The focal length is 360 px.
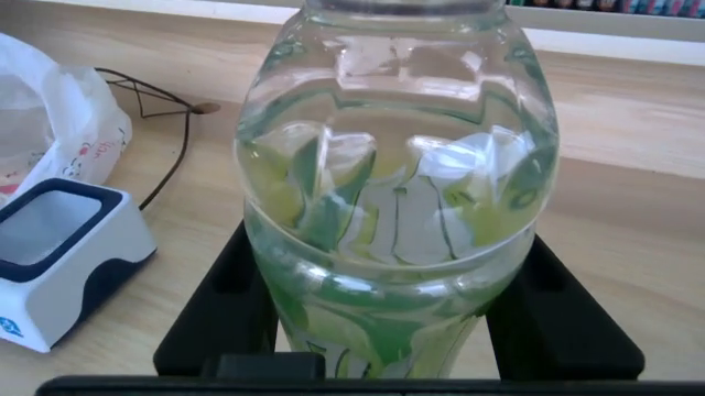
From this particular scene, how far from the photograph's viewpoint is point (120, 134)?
47.7 centimetres

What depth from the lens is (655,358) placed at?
10.92 inches

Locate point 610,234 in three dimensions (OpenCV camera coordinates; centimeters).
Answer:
(28.3, 4.4, 40.1)

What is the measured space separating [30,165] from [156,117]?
0.189 m

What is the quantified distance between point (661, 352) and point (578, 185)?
0.241 meters

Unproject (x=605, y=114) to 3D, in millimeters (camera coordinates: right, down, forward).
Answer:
(302, -98, 439)

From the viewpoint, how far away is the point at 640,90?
1.354ft

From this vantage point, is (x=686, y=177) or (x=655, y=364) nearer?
(x=655, y=364)

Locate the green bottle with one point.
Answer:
(398, 209)

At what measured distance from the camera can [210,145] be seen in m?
0.554

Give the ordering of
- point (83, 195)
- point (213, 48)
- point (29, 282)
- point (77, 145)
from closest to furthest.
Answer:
point (29, 282) → point (83, 195) → point (77, 145) → point (213, 48)

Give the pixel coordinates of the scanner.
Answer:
[55, 259]

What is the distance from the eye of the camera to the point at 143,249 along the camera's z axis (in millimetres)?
332

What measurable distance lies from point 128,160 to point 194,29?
0.233 meters

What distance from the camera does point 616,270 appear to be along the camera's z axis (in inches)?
14.00

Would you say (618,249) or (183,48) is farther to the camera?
(183,48)

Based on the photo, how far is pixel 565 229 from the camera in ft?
1.332

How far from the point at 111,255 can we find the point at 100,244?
0.054ft

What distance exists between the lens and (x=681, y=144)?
1.407 ft
